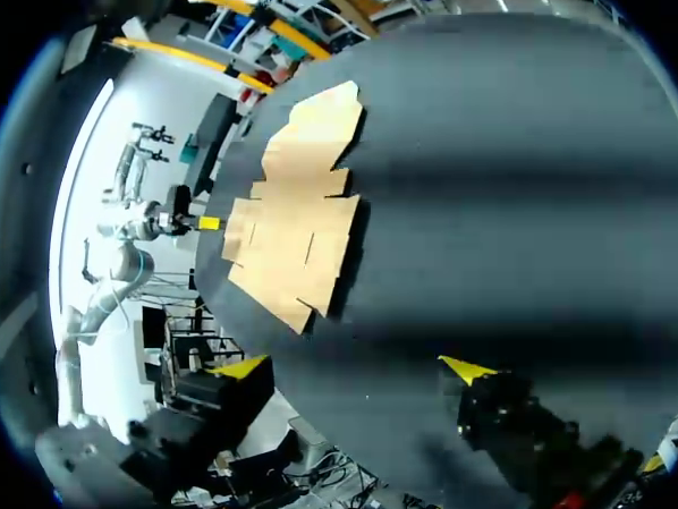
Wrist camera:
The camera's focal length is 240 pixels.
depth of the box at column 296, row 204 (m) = 0.349
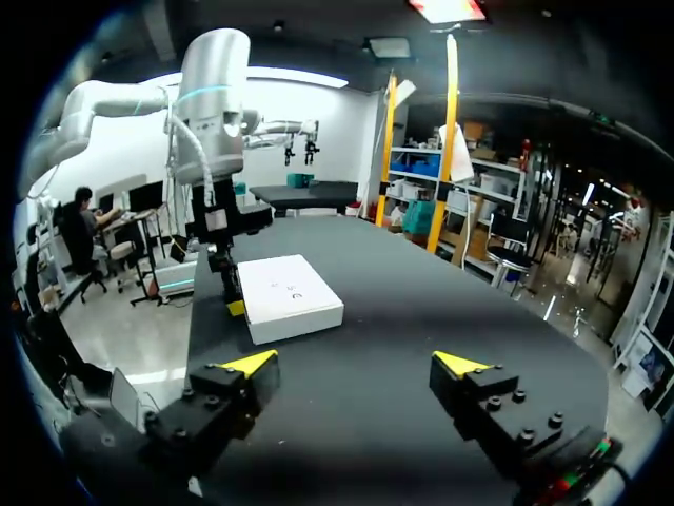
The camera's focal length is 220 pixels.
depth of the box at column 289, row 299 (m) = 0.321
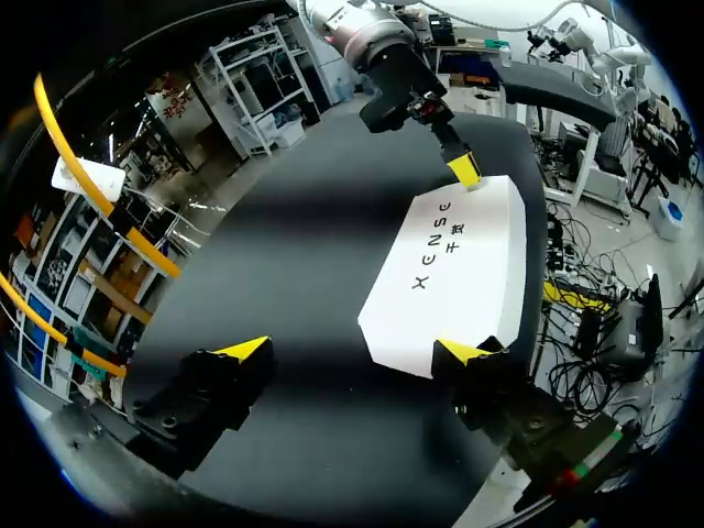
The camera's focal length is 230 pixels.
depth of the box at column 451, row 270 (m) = 0.188
